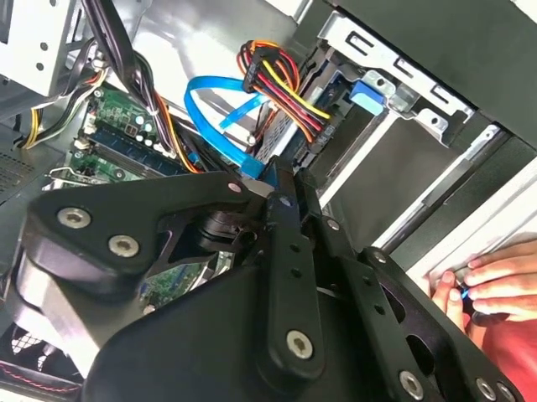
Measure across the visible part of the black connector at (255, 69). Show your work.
Real size ≈ 2.5 cm
Edge pixels: (243, 89), (270, 48)
Size in the image = √((270 - 243)² + (89 - 48)²) = 49 px
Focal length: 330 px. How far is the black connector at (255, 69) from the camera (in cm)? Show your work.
Depth = focal length × real size / size in the image = 330 × 2.5 / 49 = 16.8 cm
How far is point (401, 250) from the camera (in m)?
0.193
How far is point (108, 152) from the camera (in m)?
0.321
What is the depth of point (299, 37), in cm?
14.1
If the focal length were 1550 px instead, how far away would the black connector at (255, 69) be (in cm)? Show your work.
Depth = focal length × real size / size in the image = 1550 × 2.5 / 49 = 79.1 cm
